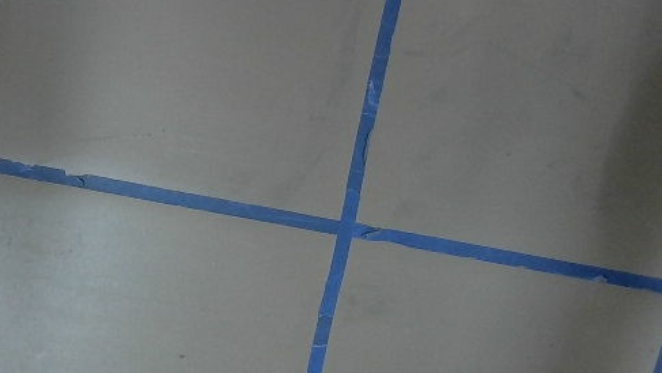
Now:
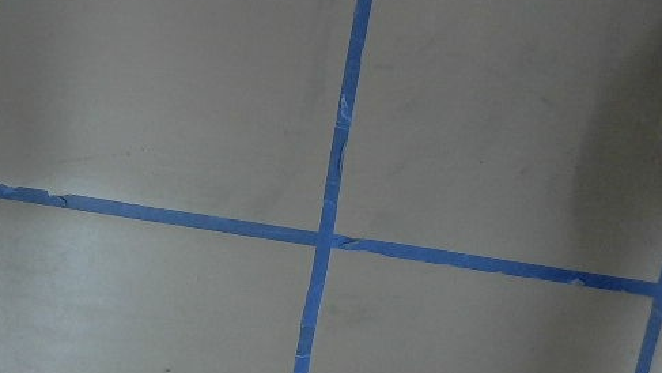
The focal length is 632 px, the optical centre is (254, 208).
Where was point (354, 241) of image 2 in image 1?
[376, 231]
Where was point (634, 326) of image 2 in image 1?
[655, 325]
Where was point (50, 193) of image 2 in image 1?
[68, 173]
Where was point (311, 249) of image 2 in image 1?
[332, 238]
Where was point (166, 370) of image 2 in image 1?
[180, 356]
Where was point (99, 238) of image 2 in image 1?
[117, 220]
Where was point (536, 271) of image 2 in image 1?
[559, 267]
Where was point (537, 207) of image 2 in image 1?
[564, 202]
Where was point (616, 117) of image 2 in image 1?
[648, 113]
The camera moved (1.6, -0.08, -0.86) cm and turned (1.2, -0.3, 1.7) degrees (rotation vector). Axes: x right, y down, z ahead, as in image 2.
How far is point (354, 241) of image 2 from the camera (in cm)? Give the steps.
Match in image 1: (376, 231)
Lens distortion: small
Without the rotation = (376, 231) rotated by (-1.2, 0.3, -1.7) degrees = (380, 241)
Shift in x = 380 - 354 = 26 px
Pixels from centre = 380 - 254 = 126 px
Depth = (focal length * move right - pixels from centre * move ahead) / shift = (632 * 1.6 - 126 * (-0.86)) / 26 = (1011.2 - (-108.36)) / 26 = 1119.56 / 26 = 43.1 cm
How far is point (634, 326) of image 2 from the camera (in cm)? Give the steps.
Match in image 1: (655, 325)
Lens distortion: small
Without the rotation = (655, 325) rotated by (-1.2, 0.3, -1.7) degrees = (665, 327)
Shift in x = 665 - 634 = 31 px
Pixels from centre = 665 - 254 = 411 px
Depth = (focal length * move right - pixels from centre * move ahead) / shift = (632 * 1.6 - 411 * (-0.86)) / 31 = (1011.2 - (-353.46)) / 31 = 1364.66 / 31 = 44.0 cm
